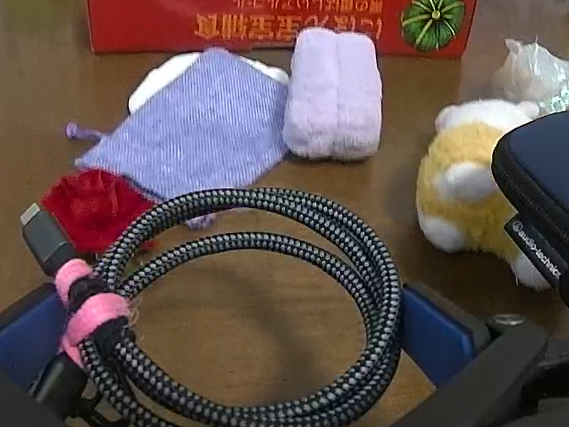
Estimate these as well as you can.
When the red fabric rose at pixel 87,204 and the purple pouch are slid together sideways, which edge of the red fabric rose at pixel 87,204 makes contact, right or left? Answer in JSON.
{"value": "right"}
To reach the plush toy starting at the purple pouch, which would be the wrong way to move in the image, left or right? Answer in JSON.
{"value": "left"}
After turning this image 90 degrees to the right, is the plush toy in the top or bottom half? Answer in JSON.
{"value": "bottom"}
